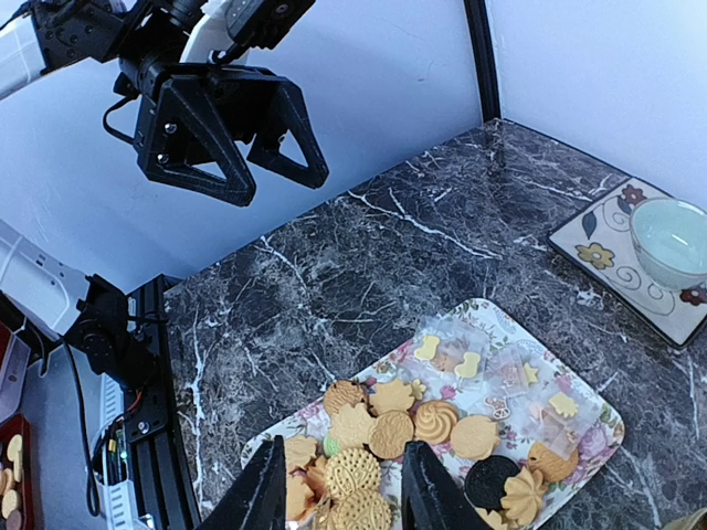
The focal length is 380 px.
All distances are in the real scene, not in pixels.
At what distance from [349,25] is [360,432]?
1.865 feet

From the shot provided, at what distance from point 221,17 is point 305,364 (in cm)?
33.7

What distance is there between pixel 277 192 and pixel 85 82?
1.203ft

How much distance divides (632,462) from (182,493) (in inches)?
16.80

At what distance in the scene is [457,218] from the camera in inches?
19.64

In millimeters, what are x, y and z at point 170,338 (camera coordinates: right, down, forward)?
(-245, 103, 493)

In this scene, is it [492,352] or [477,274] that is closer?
[492,352]

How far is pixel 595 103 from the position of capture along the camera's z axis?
1.553 ft

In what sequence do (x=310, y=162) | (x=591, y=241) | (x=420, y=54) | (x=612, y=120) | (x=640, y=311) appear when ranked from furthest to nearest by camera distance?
(x=420, y=54), (x=612, y=120), (x=591, y=241), (x=640, y=311), (x=310, y=162)

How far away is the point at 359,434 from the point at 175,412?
0.780 feet

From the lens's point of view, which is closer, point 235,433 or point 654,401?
point 654,401

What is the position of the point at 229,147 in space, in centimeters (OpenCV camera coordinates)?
(-5.9, -6.1, 18.4)

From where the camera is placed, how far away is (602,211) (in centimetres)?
40.3

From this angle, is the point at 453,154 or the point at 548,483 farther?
the point at 453,154

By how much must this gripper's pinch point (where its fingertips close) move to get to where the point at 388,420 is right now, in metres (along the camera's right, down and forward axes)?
(0.037, 0.077, 0.204)

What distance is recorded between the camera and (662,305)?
0.971ft

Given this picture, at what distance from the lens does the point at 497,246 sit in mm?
440

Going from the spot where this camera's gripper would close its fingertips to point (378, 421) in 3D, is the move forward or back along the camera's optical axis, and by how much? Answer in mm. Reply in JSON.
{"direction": "forward", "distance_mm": 200}

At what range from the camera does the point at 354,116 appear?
611mm

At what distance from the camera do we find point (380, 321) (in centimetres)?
41.4

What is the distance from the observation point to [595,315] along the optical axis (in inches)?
13.00

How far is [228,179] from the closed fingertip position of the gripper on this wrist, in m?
0.149

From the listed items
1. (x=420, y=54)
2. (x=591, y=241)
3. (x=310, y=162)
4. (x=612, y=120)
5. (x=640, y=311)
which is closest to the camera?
(x=310, y=162)

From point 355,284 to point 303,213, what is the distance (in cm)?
20.2

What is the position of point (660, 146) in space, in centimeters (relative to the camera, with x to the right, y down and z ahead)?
(46.2, -17.4, 39.9)

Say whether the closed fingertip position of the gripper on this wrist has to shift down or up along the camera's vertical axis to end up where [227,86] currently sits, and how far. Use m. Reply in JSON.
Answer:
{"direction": "up", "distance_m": 0.161}

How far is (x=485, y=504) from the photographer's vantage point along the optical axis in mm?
231
